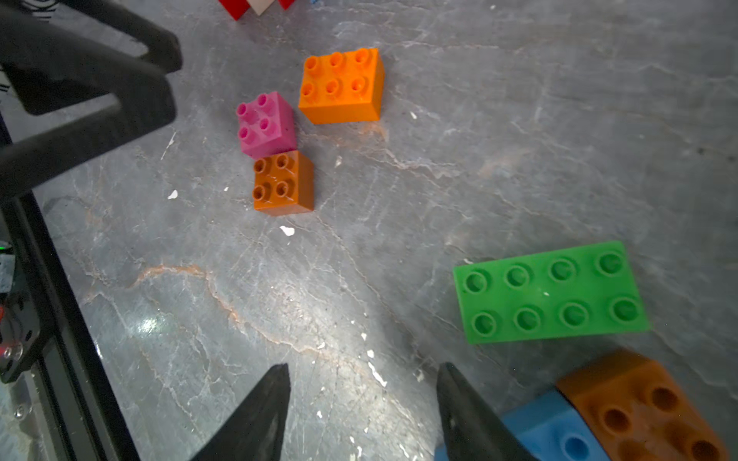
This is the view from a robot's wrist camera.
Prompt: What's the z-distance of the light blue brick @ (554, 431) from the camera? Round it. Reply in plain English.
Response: Looking through the camera, the light blue brick @ (554, 431) is about 10 cm away.

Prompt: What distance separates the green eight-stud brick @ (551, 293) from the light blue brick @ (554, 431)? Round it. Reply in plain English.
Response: The distance of the green eight-stud brick @ (551, 293) from the light blue brick @ (554, 431) is about 5 cm.

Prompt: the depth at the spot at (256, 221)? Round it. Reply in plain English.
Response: The camera is separated from the spot at (256, 221) by 18 cm.

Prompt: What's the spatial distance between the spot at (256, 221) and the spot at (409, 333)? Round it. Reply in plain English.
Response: A string stretched from the spot at (256, 221) to the spot at (409, 333) would measure 12 cm.

